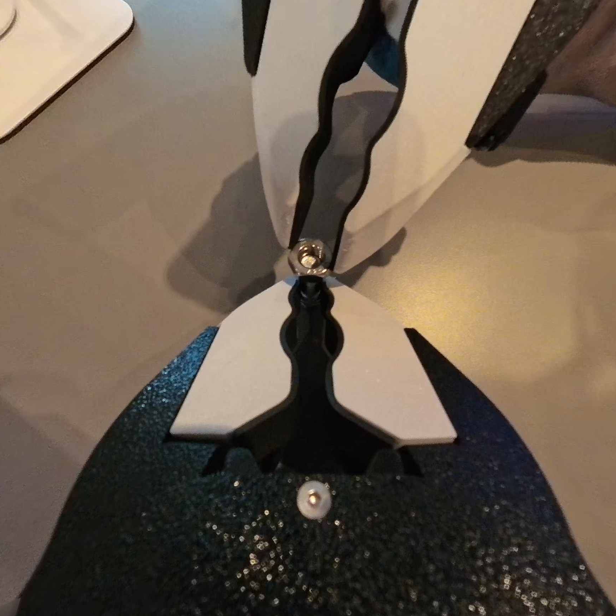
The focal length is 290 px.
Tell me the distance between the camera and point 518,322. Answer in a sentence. It's 5.8 in away.
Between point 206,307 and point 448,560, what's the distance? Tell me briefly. roughly 5.4 in
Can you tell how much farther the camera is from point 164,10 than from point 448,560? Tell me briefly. 7.1 in more distance.
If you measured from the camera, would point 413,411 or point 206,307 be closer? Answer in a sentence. Pretty sure it's point 413,411.
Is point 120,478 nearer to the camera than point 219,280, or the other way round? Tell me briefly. Going with point 120,478.
